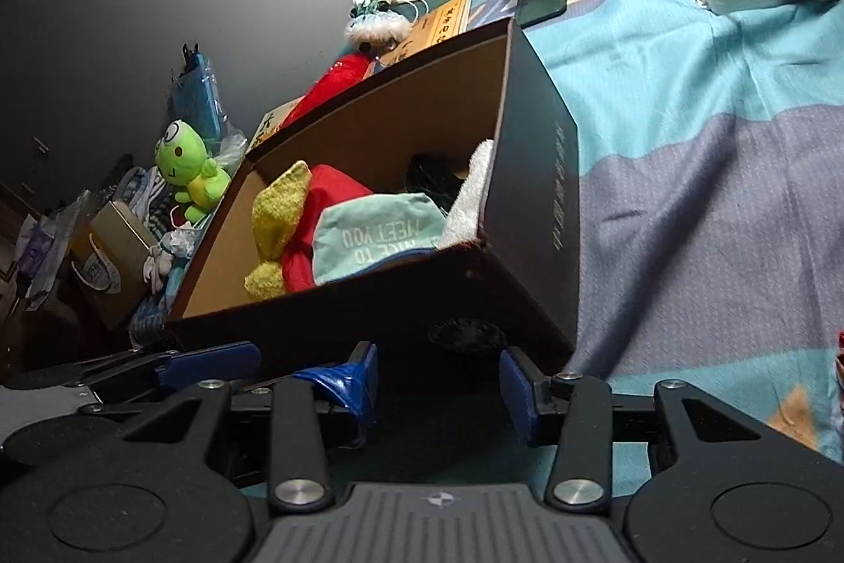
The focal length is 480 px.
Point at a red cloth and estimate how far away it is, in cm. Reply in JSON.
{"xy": [330, 186], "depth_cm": 37.9}
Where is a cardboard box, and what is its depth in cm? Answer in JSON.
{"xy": [440, 315], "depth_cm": 23.8}
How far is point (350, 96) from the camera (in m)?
0.40
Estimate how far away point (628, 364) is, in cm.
23.4
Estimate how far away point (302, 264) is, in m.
0.36
